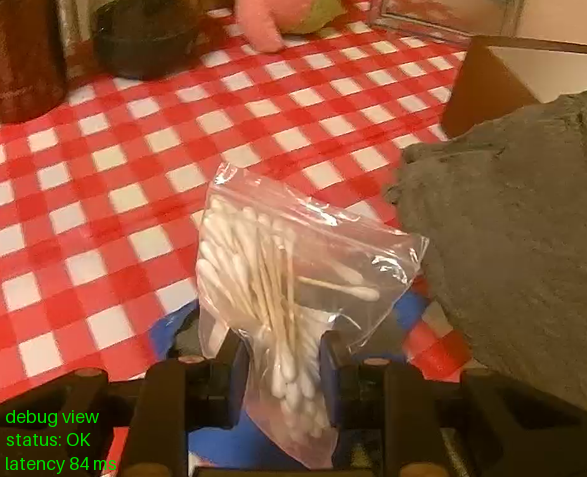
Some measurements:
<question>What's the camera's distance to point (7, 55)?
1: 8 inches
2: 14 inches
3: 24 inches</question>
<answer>2</answer>
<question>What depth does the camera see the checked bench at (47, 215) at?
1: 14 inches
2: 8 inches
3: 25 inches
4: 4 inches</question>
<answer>1</answer>
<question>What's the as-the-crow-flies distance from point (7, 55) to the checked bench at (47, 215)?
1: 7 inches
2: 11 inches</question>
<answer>1</answer>
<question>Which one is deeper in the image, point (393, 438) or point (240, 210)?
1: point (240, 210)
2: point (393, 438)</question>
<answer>1</answer>
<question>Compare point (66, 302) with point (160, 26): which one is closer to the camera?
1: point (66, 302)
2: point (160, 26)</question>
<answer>1</answer>
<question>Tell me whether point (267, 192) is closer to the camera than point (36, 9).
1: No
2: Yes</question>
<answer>2</answer>
